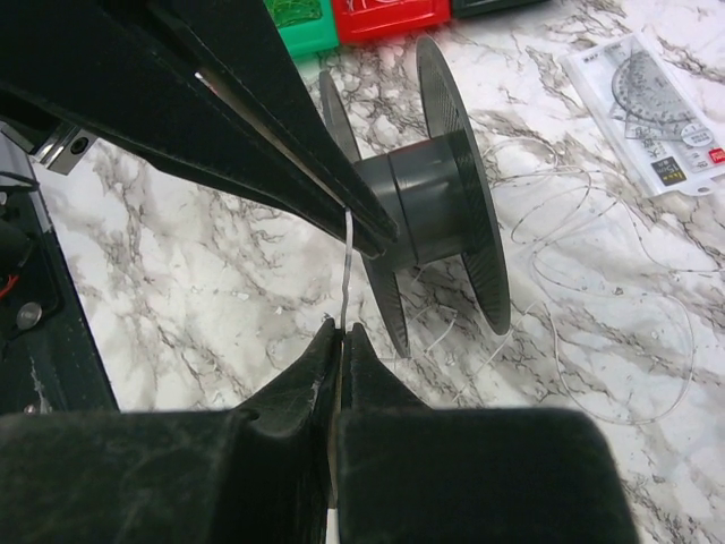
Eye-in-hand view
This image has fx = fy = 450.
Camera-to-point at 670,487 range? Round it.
The distance from the camera to the point at 670,487 is 30 cm.
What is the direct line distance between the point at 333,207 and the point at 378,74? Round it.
Straight-line distance, the point at 333,207 to the point at 378,74: 43 cm.
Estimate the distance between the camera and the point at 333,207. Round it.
The z-distance from the camera to the point at 333,207 is 11 cm.
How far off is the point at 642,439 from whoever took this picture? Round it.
Measured from the camera, the point at 642,439 is 32 cm away.
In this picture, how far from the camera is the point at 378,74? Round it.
The distance between the lens and the point at 378,74 is 49 cm.
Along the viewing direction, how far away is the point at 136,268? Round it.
The point at 136,268 has a depth from the camera of 47 cm.
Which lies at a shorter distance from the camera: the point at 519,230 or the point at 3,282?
In this photo, of the point at 519,230 and the point at 3,282, the one closer to the camera is the point at 519,230.
